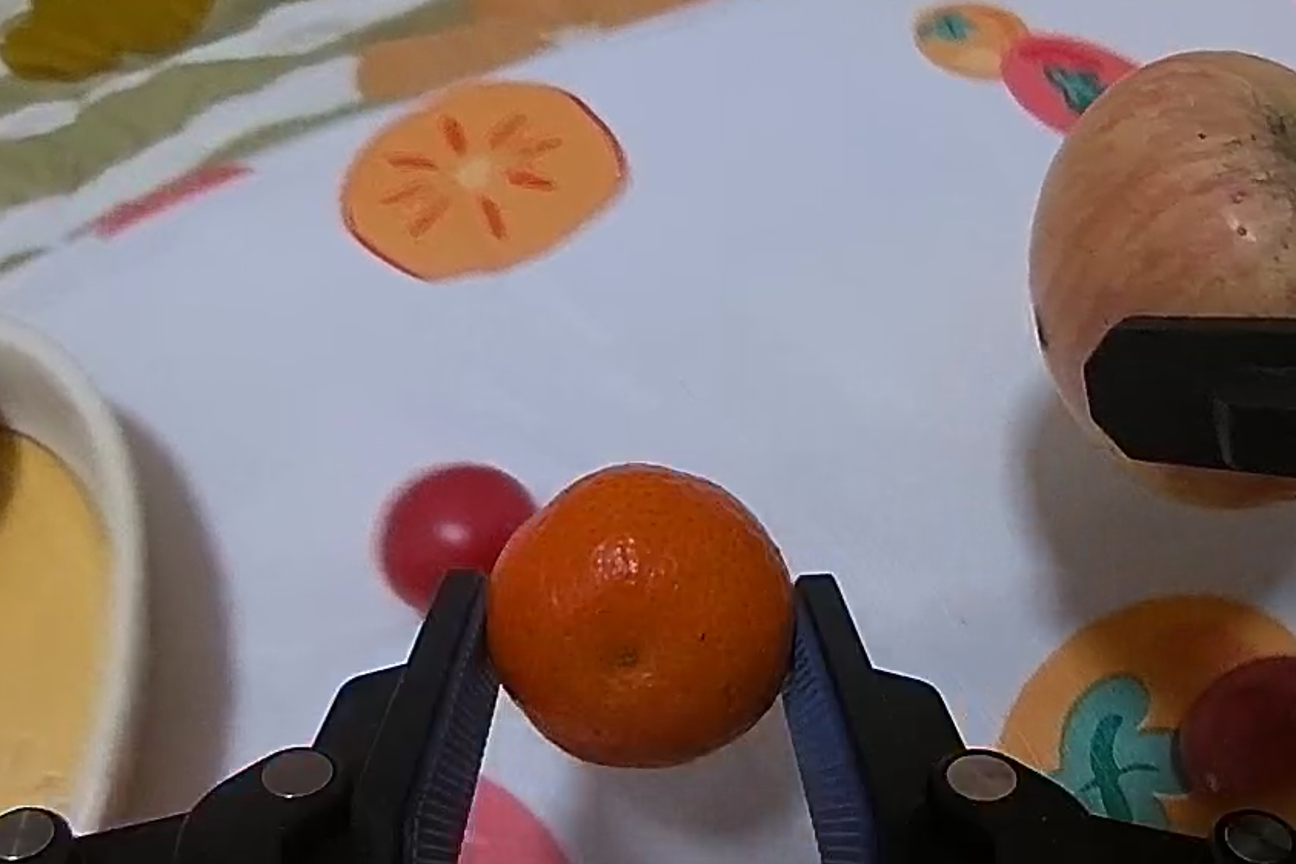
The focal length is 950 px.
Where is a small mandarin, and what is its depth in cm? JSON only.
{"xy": [640, 617], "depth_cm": 9.9}
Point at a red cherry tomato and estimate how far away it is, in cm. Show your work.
Pixel: (451, 526)
Edge pixels: (387, 587), (503, 470)
Apparent span = √((503 - 387)² + (587 - 470)²) = 165 px
Real span ≈ 3.2 cm
Distance from the camera = focal length × real span / apparent span = 950 × 3.2 / 165 = 18.4 cm
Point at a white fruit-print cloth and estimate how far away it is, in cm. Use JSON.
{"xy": [801, 217], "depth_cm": 24.8}
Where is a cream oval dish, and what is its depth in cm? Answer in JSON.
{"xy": [109, 494], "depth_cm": 17.0}
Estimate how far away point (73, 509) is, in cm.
20.0
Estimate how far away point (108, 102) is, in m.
0.643
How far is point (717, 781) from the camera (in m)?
0.162
